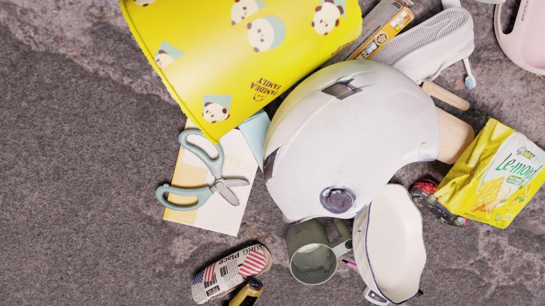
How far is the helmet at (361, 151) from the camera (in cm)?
53.0
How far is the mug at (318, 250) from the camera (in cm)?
71.6
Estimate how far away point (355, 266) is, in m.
0.767
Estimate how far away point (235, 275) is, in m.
0.698
